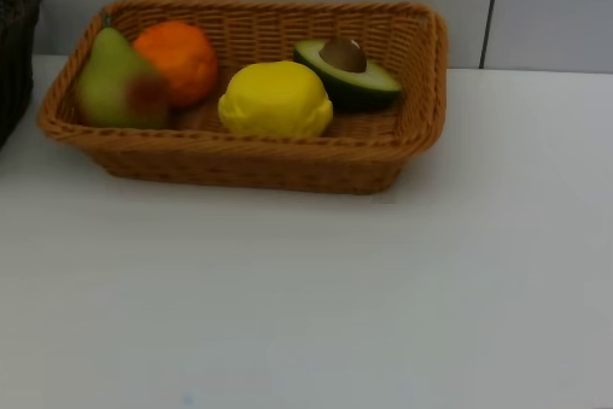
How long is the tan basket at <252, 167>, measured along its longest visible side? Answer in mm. 294 mm
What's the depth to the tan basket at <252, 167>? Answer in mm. 534 mm
